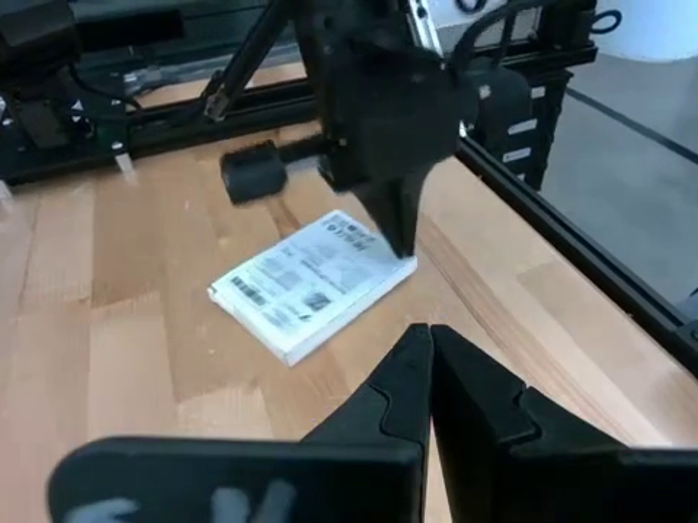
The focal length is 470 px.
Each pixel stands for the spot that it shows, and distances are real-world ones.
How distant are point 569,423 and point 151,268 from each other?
352 millimetres

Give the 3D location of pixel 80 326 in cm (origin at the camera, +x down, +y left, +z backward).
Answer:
(4.4, 18.0, -32.4)

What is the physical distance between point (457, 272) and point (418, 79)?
6.18 inches

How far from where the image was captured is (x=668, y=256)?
155.7cm

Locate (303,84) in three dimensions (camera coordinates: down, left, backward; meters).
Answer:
(-0.209, 0.053, -0.560)

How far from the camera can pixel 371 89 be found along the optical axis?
226 millimetres

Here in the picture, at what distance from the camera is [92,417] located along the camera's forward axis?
271 millimetres

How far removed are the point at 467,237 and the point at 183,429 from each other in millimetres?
241

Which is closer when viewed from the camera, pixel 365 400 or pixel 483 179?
pixel 365 400

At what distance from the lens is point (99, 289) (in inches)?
13.77

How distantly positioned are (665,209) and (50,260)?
2.004 m

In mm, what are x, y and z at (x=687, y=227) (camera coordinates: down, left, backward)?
(-127, -1250, -1664)

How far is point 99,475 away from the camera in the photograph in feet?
0.121

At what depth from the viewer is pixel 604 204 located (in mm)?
1791

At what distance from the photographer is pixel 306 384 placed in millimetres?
278

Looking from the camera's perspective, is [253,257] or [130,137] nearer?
[253,257]

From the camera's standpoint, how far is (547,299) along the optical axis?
12.42 inches

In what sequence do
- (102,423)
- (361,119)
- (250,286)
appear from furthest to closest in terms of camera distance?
(250,286)
(102,423)
(361,119)

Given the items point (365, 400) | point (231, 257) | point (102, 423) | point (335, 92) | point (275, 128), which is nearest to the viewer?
point (365, 400)

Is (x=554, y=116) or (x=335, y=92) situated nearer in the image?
(x=335, y=92)

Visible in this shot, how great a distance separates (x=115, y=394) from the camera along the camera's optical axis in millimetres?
281

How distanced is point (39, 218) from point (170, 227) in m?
0.122

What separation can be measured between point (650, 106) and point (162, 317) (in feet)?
9.279
